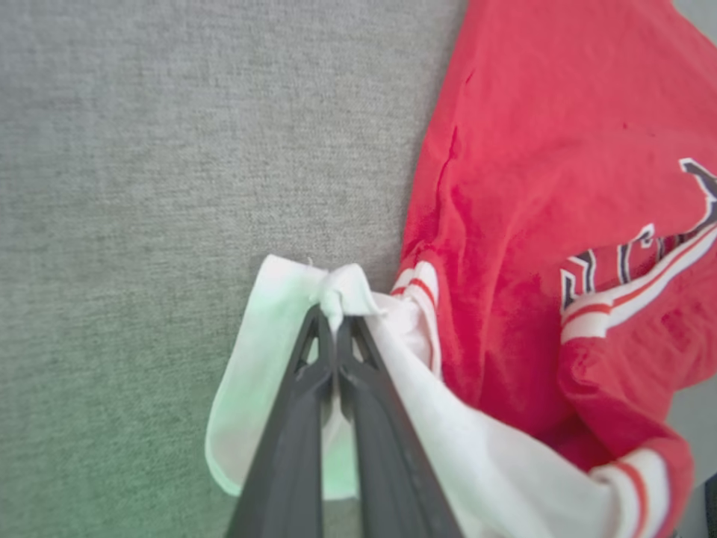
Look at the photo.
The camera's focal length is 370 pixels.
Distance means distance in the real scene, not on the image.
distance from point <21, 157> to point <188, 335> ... 6.4cm
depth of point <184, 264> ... 10.0cm
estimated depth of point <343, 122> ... 12.1cm
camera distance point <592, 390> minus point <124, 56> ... 3.0cm
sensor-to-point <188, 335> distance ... 10.0cm
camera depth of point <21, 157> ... 8.6cm
